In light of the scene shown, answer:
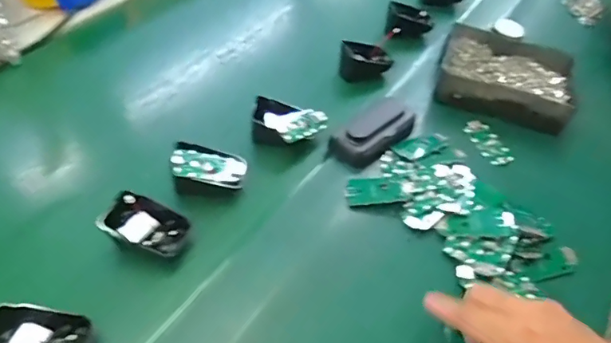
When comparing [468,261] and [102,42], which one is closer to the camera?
[468,261]

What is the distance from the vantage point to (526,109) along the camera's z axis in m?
0.55

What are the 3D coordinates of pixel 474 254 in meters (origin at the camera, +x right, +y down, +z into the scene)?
(0.154, 0.075, 0.435)

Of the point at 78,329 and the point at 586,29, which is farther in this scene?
the point at 586,29

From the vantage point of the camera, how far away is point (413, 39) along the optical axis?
0.69m

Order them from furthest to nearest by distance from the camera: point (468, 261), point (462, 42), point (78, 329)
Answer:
point (462, 42)
point (468, 261)
point (78, 329)

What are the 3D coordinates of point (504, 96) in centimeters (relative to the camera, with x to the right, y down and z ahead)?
(23.1, -8.7, 55.5)

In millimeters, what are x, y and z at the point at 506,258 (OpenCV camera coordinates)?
(178, 77, 424)

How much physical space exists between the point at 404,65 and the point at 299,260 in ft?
1.11

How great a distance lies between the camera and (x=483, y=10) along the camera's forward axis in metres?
1.08

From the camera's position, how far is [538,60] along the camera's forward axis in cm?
62.2

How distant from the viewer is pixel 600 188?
0.73 meters

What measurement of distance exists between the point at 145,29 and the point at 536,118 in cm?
59.8

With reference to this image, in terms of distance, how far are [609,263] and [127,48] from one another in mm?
850

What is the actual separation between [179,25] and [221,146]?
0.27m

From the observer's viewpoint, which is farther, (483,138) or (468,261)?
(483,138)

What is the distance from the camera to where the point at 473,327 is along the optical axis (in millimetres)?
337

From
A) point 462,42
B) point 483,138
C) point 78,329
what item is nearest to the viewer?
point 78,329

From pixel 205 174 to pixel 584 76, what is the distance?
53.3cm

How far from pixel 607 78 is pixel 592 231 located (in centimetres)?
24.6

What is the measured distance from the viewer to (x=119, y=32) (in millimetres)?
762

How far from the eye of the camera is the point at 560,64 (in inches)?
24.55

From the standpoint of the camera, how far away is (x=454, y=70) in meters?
0.60
